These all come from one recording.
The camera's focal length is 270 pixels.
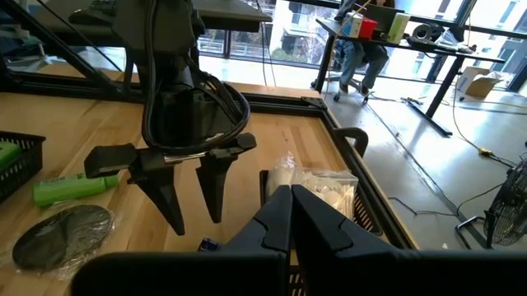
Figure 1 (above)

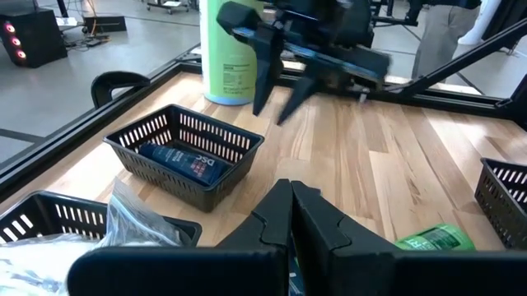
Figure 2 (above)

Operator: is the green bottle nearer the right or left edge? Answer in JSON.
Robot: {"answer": "right"}
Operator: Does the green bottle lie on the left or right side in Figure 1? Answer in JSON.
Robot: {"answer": "left"}
